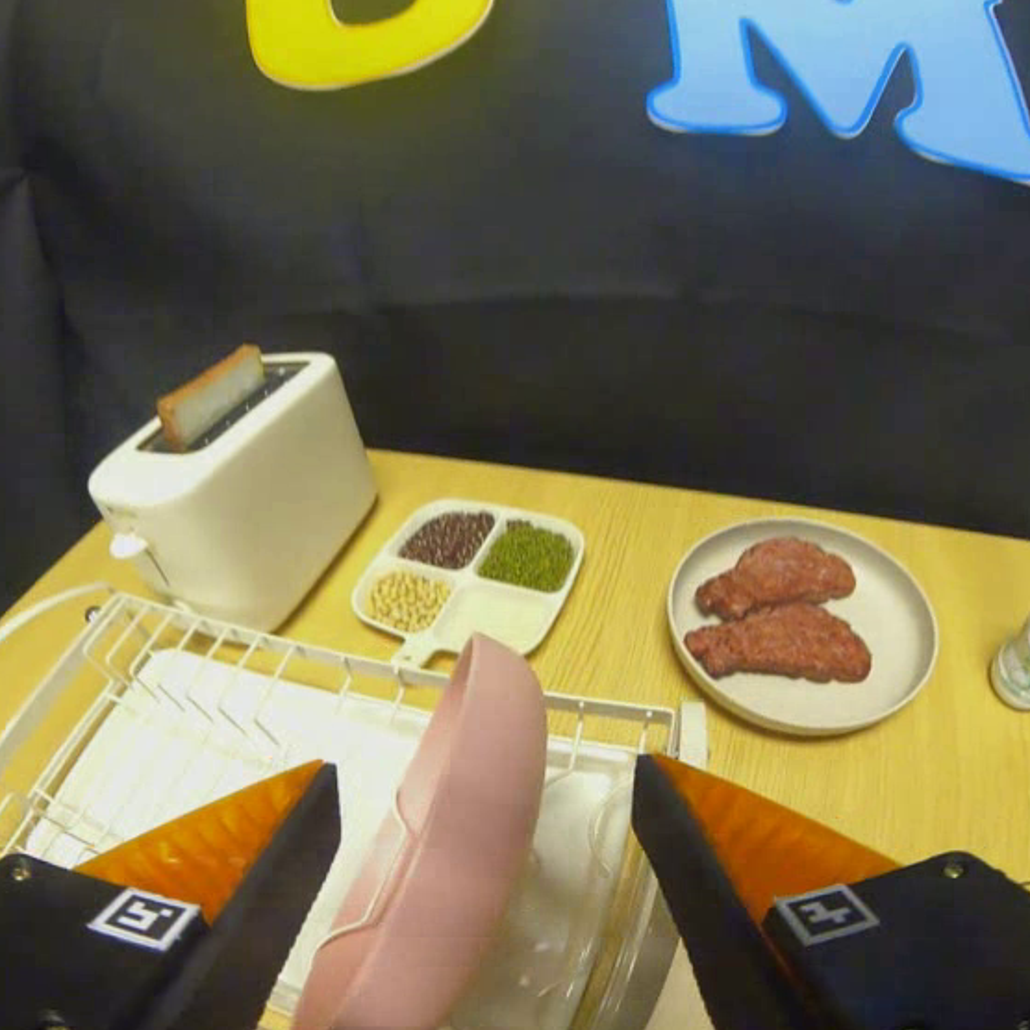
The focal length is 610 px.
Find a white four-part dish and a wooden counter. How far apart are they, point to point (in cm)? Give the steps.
White four-part dish: pixel (471, 580), depth ≈ 47.3 cm
Wooden counter: pixel (960, 777), depth ≈ 28.1 cm
Gap across the image ≈ 35.5 cm
Depth gap = 47.3 - 28.1 = 19.2 cm
Straight-line distance = sqrt(gap across the image^2 + depth gap^2) = sqrt(35.5^2 + 19.2^2) = 40.4 cm
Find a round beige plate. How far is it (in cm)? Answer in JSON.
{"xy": [895, 638], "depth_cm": 38.0}
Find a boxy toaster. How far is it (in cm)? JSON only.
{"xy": [245, 489], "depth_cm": 39.9}
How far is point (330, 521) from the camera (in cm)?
50.9
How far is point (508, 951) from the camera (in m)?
0.235
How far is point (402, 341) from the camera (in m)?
0.618
